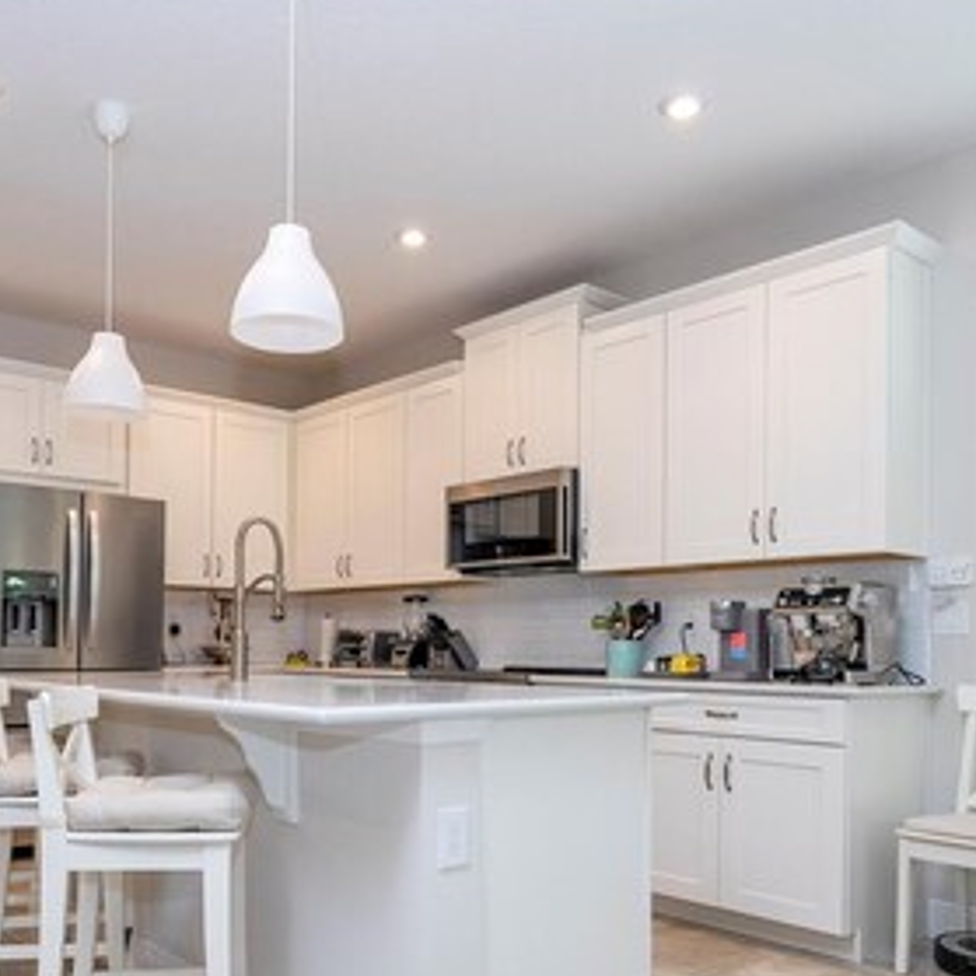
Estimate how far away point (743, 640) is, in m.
4.012
